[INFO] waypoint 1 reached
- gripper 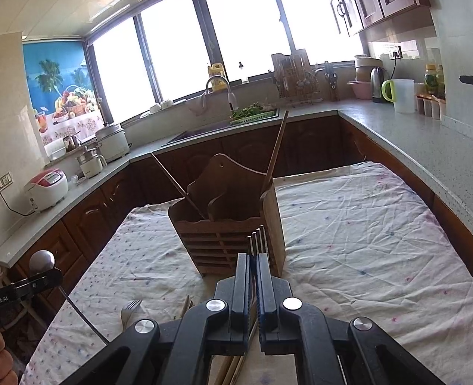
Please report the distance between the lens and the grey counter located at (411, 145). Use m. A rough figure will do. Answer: 0.49m.
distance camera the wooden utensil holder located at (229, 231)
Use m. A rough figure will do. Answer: 0.31m.
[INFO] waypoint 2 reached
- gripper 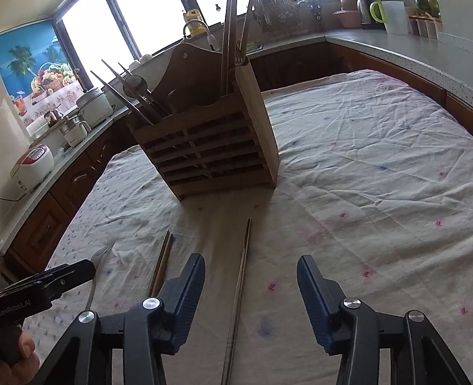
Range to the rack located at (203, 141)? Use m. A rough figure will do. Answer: 0.24m.
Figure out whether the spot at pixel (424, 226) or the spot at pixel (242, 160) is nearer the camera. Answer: The spot at pixel (424, 226).
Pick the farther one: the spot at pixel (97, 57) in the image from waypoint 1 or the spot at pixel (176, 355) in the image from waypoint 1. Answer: The spot at pixel (97, 57) in the image from waypoint 1.
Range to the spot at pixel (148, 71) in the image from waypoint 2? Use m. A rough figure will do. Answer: 1.69m.
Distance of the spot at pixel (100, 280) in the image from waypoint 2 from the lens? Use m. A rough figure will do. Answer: 0.25m.
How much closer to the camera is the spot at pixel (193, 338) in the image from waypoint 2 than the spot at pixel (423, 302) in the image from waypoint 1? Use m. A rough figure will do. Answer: 0.04m.
